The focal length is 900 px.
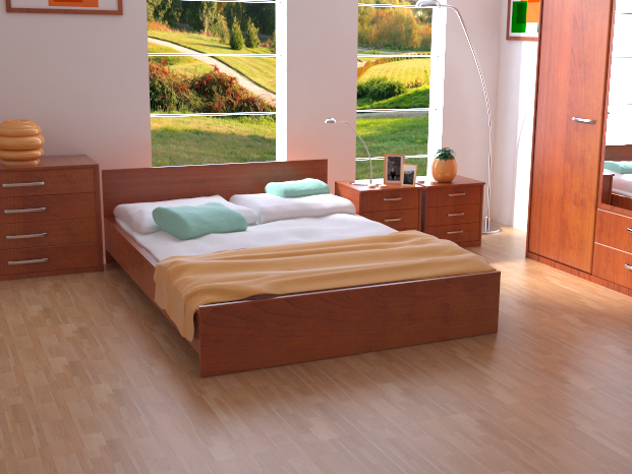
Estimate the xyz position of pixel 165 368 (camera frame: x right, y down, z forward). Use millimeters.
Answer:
(-617, 541, 3747)

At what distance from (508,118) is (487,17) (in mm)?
731

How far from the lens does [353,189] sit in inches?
218

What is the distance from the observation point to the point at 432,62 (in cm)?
647

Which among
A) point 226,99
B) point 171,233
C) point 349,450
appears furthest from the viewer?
point 226,99

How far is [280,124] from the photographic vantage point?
6.04m

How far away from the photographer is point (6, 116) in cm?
526

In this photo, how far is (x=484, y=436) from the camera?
3110mm

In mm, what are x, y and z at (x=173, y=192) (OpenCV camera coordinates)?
(-855, -267, 5478)

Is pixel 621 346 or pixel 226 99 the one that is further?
pixel 226 99

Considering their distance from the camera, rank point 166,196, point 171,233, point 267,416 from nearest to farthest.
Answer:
1. point 267,416
2. point 171,233
3. point 166,196

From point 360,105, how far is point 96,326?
4.44 metres

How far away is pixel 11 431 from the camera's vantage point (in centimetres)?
317

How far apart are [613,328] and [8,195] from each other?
3.23 metres

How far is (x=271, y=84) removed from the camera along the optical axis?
798 centimetres

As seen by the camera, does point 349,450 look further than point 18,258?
No

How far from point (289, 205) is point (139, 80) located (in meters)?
1.23

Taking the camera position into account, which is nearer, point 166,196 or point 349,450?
point 349,450

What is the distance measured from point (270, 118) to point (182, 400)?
16.1 feet

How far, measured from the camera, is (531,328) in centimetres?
426

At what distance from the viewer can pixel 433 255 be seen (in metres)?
4.30

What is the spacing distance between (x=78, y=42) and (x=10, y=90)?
1.56ft

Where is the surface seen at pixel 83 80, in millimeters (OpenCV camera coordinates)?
(-1363, -920, 5383)
